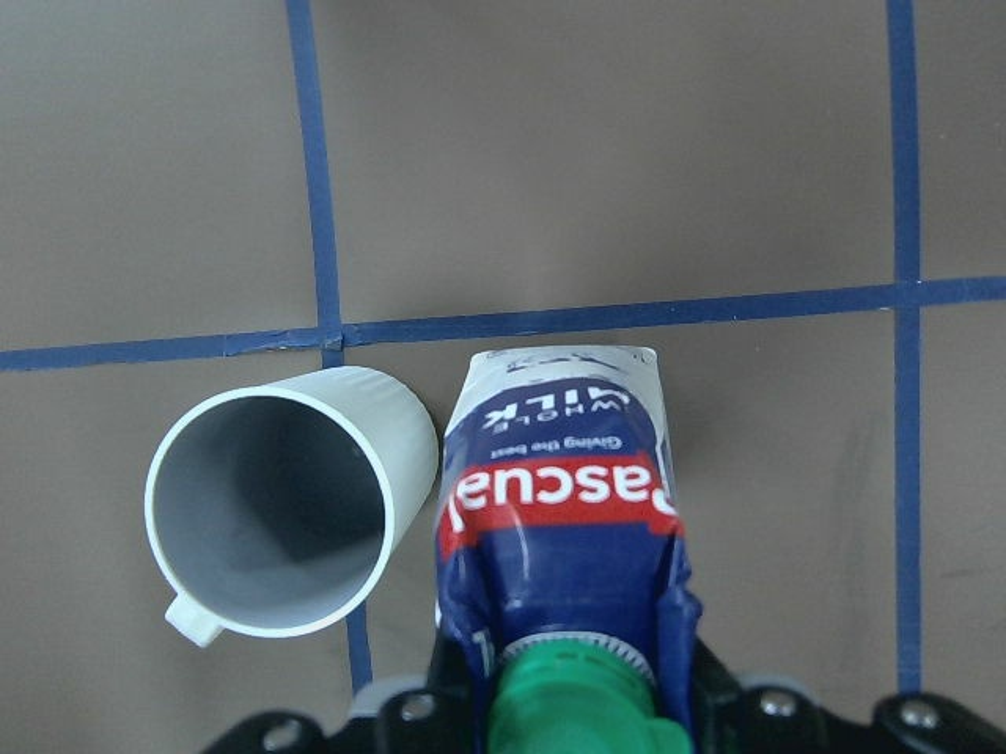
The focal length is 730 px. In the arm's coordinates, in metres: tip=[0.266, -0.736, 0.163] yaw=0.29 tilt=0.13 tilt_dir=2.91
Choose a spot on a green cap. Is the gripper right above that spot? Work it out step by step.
Green cap: at (571, 706)
Going straight down, the gripper lands at: (559, 640)
Offset right in the picture ≈ 0.004 m
Offset up in the picture ≈ 0.006 m (as if seen from straight overhead; perspective puts the point's pixel below the landing spot)
Picture right, in the arm's axes = (cos(yaw), sin(yaw)) = (cos(0.29), sin(0.29)) = (0.958, 0.286)
Picture up, in the arm's axes = (-sin(yaw), cos(yaw)) = (-0.286, 0.958)
Move = offset right * picture right + offset up * picture up = 0.004 * (0.958, 0.286) + 0.006 * (-0.286, 0.958) = (0.002, 0.007) m
New position = tip + move = (0.266, -0.736) + (0.002, 0.007) = (0.268, -0.729) m
Distance to move = sqrt(0.002^2 + 0.007^2) = 0.007 m
Lined up (within 0.02 m)? 0.007 < 0.02, so yes
